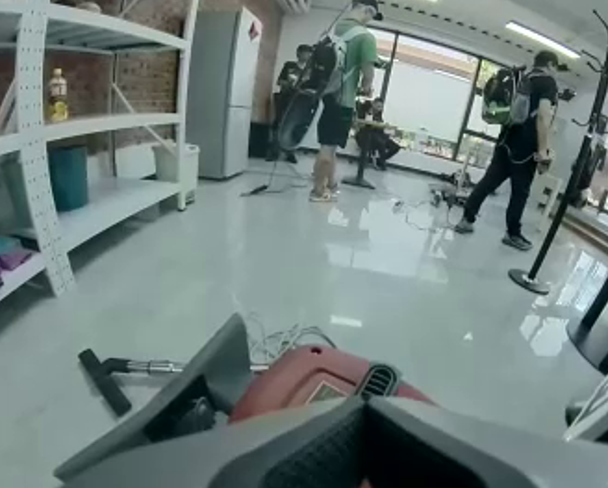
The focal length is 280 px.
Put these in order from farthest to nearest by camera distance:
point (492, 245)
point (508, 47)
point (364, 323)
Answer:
point (508, 47), point (492, 245), point (364, 323)

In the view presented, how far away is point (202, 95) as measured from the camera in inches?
81.82

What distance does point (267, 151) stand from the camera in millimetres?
3586

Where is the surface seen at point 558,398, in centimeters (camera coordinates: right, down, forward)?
(76.2, 47.4, 56.0)

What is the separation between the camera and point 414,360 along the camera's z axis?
2.416ft

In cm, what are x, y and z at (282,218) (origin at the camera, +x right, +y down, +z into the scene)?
(-13.0, -15.7, 173.2)

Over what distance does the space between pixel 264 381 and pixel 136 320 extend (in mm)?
772

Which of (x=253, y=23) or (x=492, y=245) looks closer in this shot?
(x=492, y=245)

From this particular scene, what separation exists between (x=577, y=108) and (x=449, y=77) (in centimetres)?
219.4

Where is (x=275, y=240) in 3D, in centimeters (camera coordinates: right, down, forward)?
(-14.3, -1.9, 142.0)

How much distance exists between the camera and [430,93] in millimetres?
3959

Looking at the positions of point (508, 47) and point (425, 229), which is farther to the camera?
point (508, 47)

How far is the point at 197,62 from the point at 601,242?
4643mm

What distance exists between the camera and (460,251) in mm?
1564

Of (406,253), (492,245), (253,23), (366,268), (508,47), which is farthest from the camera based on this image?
(508,47)

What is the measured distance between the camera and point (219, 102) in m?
2.083

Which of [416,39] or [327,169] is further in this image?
[416,39]

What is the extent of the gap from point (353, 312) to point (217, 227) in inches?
35.48

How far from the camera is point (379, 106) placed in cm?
386.0

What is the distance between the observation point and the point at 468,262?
141.7cm

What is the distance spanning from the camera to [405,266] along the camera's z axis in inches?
51.29

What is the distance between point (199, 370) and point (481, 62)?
5283 mm

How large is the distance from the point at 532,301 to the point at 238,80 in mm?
2477
